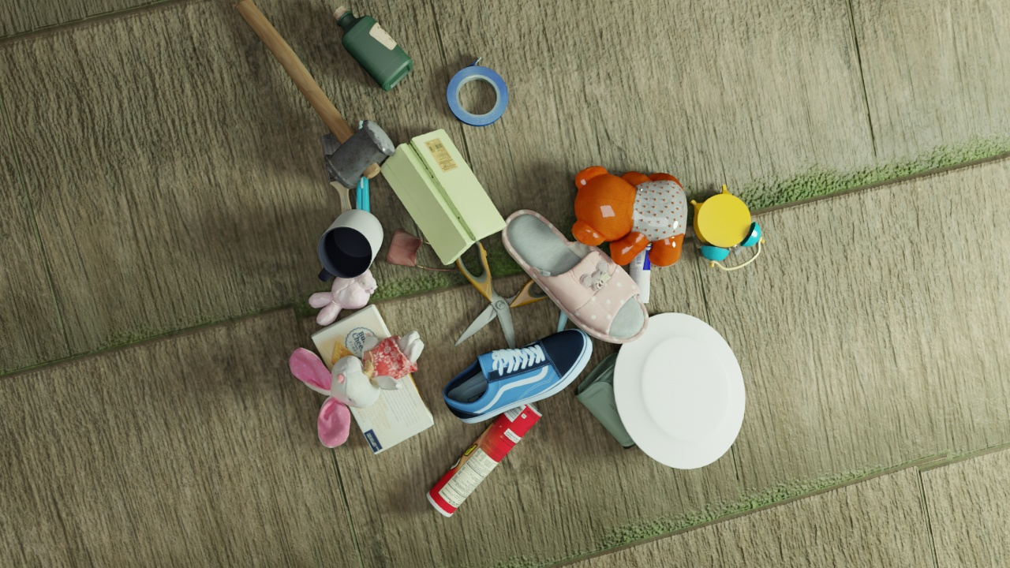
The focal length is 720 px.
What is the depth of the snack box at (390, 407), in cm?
111.5
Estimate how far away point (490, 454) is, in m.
1.112
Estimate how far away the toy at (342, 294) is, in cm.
110.8
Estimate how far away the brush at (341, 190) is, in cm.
111.4
